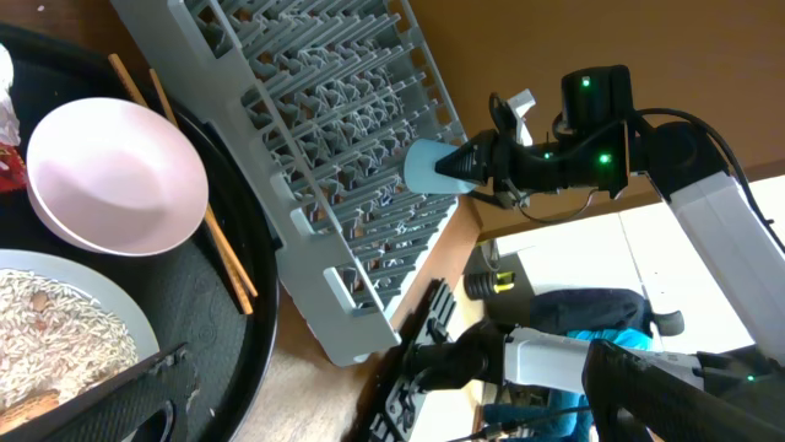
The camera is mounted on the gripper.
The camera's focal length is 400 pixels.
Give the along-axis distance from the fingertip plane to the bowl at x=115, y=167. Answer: Approx. 24.0 cm.
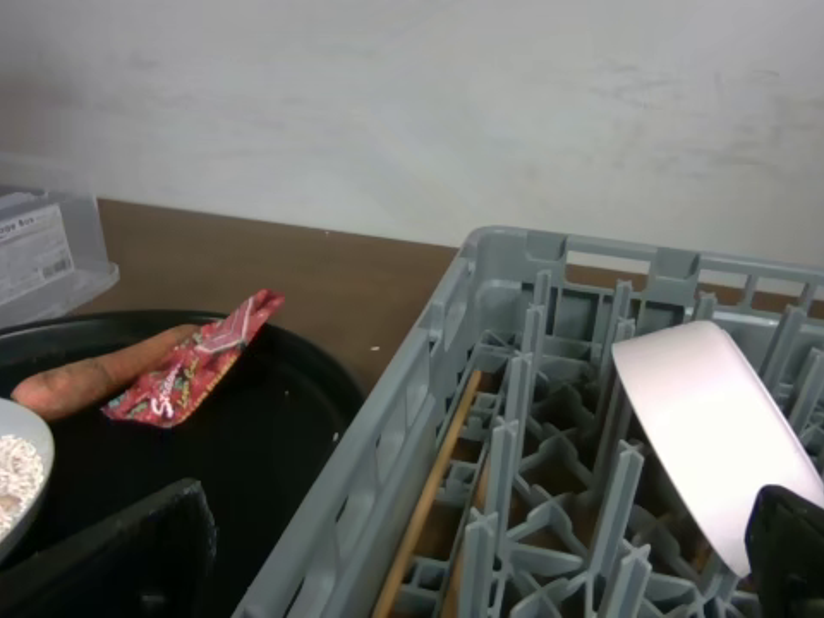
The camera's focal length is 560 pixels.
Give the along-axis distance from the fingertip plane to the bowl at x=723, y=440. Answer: Approx. 11.2 cm.
